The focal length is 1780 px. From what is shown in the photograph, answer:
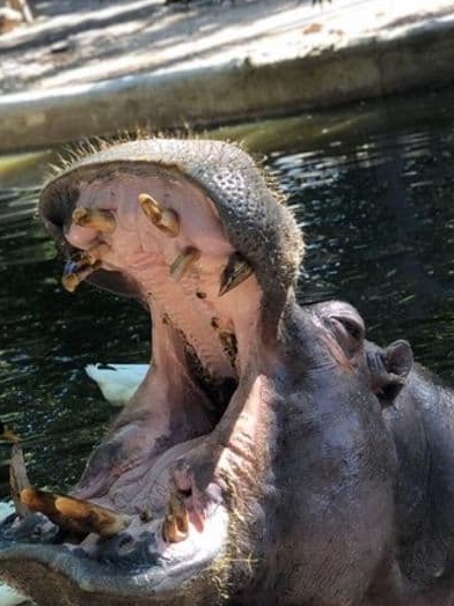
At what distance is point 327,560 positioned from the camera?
345 cm

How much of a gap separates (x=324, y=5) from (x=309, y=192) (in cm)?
670

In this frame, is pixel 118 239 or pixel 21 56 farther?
pixel 21 56

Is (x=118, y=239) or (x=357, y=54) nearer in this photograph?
(x=118, y=239)

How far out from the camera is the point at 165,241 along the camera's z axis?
11.0 feet

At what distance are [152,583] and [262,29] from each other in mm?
12538

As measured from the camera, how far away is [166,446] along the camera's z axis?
3.54m

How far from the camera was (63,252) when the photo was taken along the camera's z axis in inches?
140

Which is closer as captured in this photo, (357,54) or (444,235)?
(444,235)

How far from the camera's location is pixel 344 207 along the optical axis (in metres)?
9.18

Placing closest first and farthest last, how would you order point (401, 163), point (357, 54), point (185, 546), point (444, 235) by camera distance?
1. point (185, 546)
2. point (444, 235)
3. point (401, 163)
4. point (357, 54)

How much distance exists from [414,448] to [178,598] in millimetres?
641

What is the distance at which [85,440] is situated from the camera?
6.26 metres

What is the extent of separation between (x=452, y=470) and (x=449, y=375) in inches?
97.0

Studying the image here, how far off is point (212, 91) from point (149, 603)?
33.8ft

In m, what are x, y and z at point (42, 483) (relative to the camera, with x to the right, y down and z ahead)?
(-0.61, 0.60, 5.84)

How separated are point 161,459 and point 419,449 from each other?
54cm

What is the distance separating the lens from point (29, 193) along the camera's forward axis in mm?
12056

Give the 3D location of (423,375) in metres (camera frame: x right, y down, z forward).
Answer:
(0.41, 0.15, 3.75)

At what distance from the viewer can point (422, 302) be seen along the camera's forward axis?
7.10m

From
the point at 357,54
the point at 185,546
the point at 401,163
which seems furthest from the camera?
the point at 357,54

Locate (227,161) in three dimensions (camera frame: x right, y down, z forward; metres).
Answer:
(0.00, -0.26, 3.27)

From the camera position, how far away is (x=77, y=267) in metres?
3.42
